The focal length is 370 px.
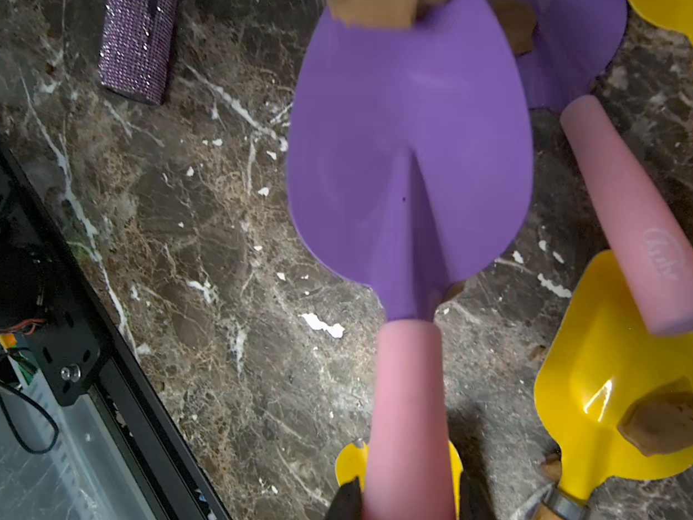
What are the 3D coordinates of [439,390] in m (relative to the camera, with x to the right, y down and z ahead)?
(0.021, 0.028, 0.081)

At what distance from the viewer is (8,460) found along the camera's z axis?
38.1 cm

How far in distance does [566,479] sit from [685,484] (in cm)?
5.1

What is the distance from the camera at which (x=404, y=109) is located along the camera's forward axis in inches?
4.07

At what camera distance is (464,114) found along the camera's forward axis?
9.9 centimetres

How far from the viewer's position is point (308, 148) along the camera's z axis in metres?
0.108

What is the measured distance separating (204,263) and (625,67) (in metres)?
0.275

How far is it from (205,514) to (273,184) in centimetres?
21.9

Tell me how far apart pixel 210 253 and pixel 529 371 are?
8.74 inches

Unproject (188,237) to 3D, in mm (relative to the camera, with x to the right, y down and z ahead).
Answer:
(-112, -14, 294)

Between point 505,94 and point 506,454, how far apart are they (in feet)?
0.526

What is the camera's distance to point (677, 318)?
11.6 centimetres

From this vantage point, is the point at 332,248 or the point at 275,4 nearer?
the point at 332,248

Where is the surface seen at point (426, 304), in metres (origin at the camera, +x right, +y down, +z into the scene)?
(0.020, 0.011, 0.092)

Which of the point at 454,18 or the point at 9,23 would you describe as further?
the point at 9,23

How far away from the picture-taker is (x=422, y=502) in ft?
0.222

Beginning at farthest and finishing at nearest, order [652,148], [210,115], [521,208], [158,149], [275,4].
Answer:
1. [158,149]
2. [210,115]
3. [275,4]
4. [652,148]
5. [521,208]

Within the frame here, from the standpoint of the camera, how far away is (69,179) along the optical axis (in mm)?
368

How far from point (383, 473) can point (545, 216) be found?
151mm

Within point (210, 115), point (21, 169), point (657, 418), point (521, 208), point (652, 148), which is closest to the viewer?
point (521, 208)

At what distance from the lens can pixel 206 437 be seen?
27.3cm

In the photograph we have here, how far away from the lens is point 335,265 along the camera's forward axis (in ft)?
0.349

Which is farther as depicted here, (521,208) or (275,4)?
(275,4)
